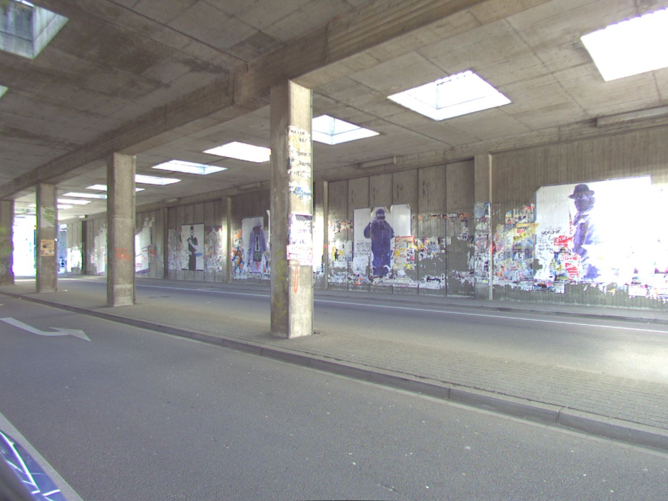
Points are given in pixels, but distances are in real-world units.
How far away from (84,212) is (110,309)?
25.7m

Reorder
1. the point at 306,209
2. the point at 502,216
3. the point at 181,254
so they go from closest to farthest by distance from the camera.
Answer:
the point at 306,209
the point at 502,216
the point at 181,254

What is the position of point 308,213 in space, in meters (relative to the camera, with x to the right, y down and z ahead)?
(-0.41, -0.59, 6.93)

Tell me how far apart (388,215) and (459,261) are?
3310mm

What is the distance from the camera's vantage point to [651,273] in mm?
10096

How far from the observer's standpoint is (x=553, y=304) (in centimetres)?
1153

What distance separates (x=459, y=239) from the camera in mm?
13607

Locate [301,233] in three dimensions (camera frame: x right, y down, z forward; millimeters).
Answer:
(-532, -269, 6864)

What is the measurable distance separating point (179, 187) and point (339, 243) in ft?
30.5

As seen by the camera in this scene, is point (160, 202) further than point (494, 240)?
Yes

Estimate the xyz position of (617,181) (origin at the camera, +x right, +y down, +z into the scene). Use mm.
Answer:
(7403, -1743, 10609)

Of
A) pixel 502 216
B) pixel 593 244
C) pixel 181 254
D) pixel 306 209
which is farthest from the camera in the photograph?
pixel 181 254

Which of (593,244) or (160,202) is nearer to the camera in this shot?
(593,244)

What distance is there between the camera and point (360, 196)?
53.9ft

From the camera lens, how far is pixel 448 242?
13.9 meters

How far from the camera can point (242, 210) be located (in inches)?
851

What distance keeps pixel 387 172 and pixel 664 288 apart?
9035 millimetres

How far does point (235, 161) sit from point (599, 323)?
1238 centimetres

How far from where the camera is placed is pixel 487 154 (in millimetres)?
12776

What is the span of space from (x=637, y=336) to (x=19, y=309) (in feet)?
51.2

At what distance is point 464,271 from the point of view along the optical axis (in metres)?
13.5

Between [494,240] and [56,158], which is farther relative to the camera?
[56,158]

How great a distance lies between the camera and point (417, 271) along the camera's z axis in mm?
14680
